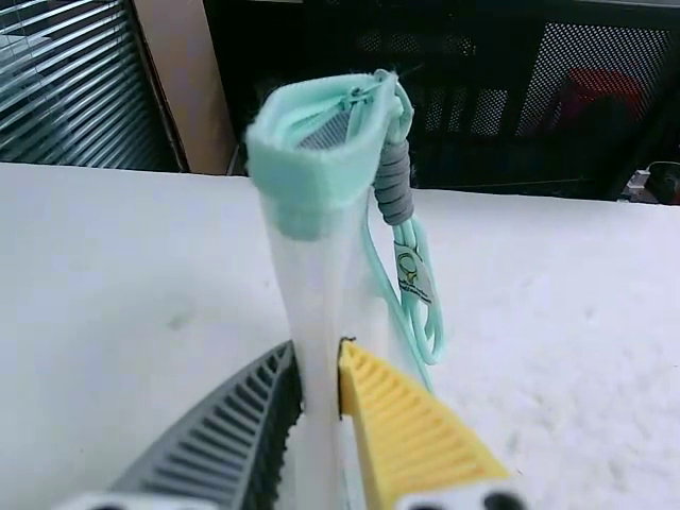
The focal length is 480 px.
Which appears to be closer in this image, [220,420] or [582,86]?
[220,420]

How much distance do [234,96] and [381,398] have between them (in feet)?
4.619

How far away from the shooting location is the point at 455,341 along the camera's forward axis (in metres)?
0.340

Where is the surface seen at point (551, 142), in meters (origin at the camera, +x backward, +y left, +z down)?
(-0.617, -0.272, -0.144)

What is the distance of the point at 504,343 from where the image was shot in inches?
13.38

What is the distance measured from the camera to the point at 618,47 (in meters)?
0.503

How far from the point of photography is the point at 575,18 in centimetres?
45.6

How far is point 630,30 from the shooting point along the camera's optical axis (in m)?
0.477

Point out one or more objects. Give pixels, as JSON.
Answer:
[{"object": "pouch", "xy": [316, 169]}]

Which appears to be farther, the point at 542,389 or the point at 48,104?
the point at 48,104

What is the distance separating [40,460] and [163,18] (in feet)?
2.987

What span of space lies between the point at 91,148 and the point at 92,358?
0.659 m

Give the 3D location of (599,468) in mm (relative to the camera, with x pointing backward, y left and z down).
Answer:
(-270, -146, 120)

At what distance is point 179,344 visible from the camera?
12.84 inches

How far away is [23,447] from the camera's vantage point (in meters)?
0.264

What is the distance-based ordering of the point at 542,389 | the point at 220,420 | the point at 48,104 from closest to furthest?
the point at 220,420
the point at 542,389
the point at 48,104

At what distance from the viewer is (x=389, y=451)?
0.323ft

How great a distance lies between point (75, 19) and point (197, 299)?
0.657 m
